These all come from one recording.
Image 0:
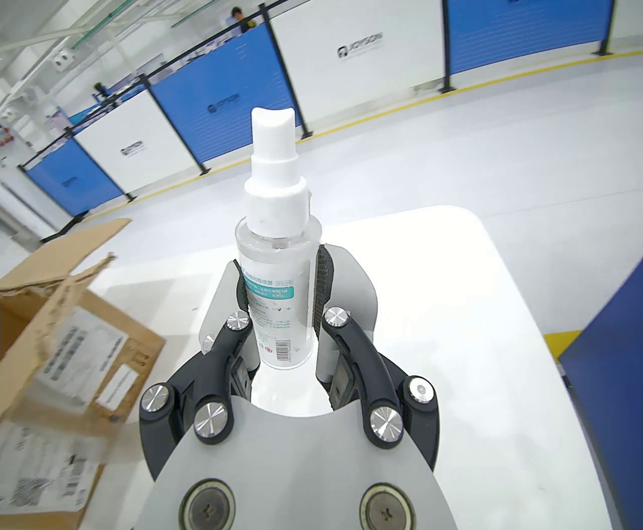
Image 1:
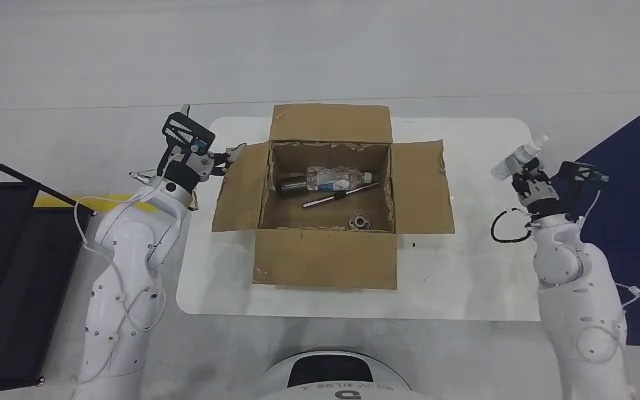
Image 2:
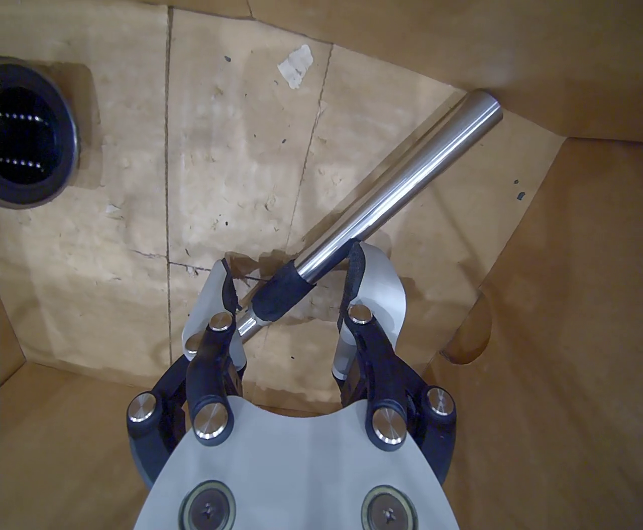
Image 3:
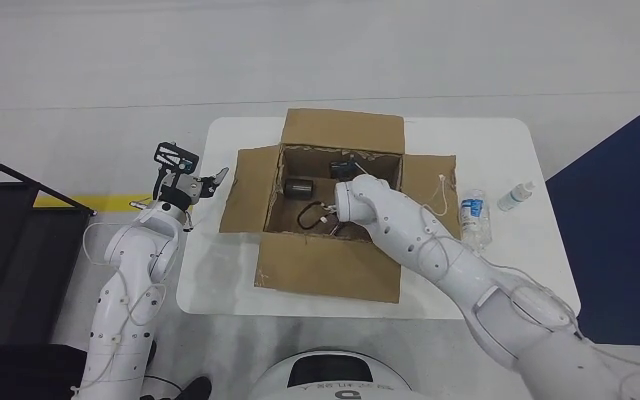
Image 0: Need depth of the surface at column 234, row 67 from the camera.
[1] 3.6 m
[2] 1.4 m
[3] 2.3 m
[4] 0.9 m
3
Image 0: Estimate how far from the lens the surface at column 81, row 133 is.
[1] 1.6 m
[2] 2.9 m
2
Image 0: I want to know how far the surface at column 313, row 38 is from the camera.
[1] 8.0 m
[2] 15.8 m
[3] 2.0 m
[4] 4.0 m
3
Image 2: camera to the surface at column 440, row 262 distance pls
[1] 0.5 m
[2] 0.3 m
1
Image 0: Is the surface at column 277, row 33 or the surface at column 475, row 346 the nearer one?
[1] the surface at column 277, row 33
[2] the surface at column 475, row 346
2
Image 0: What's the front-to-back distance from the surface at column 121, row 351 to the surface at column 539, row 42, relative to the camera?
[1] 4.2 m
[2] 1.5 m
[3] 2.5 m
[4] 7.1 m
2
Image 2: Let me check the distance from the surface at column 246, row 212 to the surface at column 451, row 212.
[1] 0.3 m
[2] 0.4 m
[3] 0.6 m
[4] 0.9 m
2
